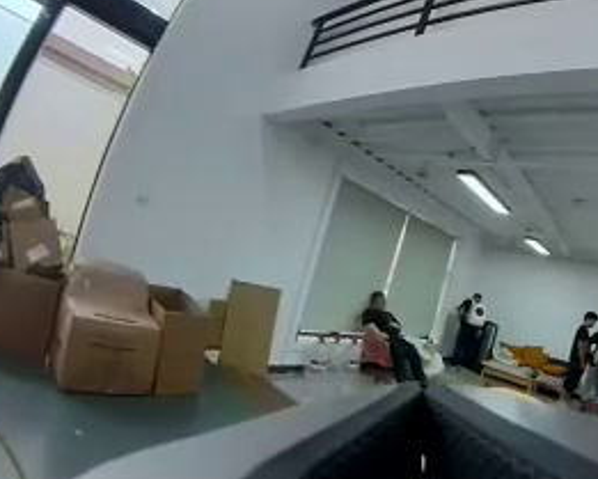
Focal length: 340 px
What's the depth to point [516, 287]? Use m. Just the number.
Answer:
5.93
Point [516, 287] from point [287, 113], distance? Use m. Just the number.
Answer:
5.64
Please report the distance between the lens and point [367, 301]. Use m. Just the number.
Answer:
4.93
